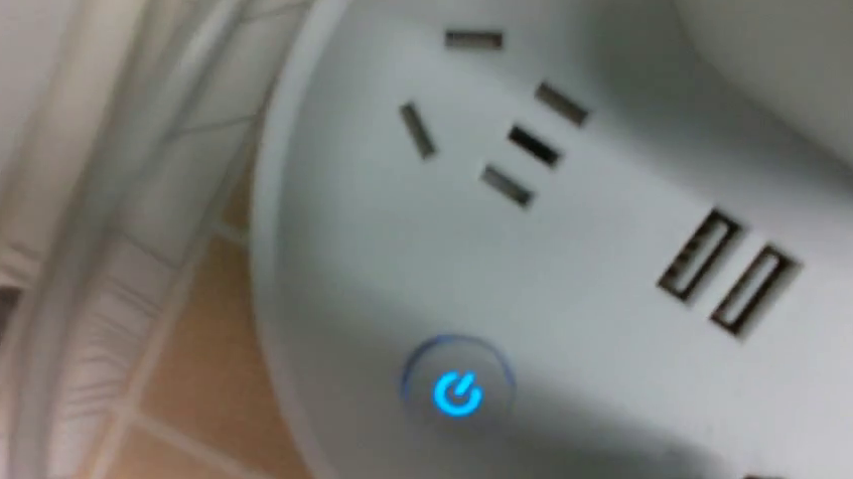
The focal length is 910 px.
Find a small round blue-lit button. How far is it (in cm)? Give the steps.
Position in the image: (459, 384)
Edge pixels: (403, 375), (514, 382)
Span in pixels = sqrt((514 - 403)^2 + (382 - 375)^2) = 111 px
Physical span ≈ 1.6 cm
Distance = focal length * physical span / span in pixels = 910 * 1.6 / 111 = 13.1 cm
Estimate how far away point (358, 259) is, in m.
0.131
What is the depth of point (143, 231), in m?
0.160
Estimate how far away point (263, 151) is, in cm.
13.2
